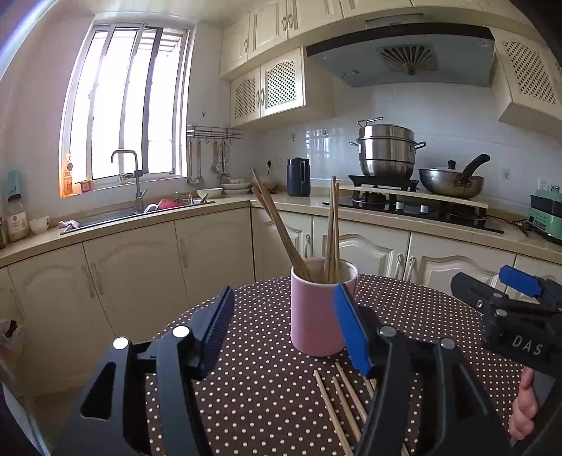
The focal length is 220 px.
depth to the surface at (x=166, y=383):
4.7 centimetres.
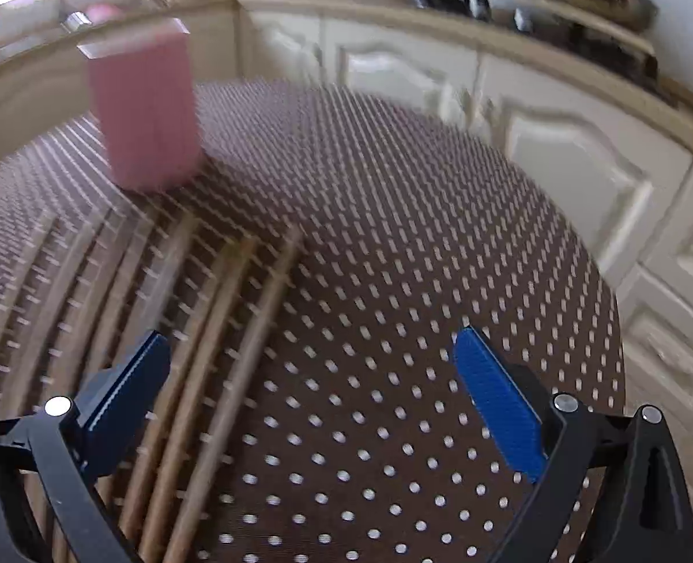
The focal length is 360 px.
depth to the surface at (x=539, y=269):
20.5 centimetres.
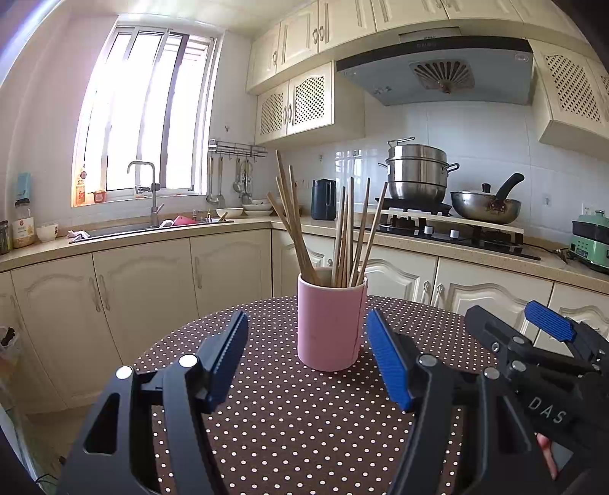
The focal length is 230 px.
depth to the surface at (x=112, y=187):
104.6 centimetres.
